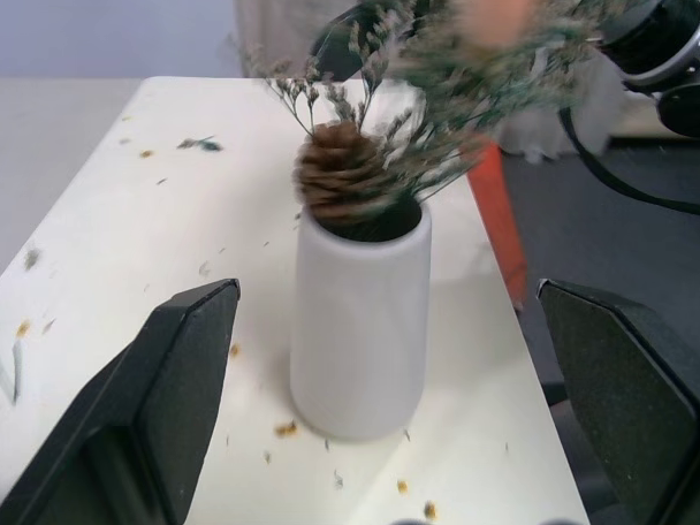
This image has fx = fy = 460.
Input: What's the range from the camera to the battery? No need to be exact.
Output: battery not found
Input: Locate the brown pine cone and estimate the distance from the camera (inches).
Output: [341, 174], 6 in
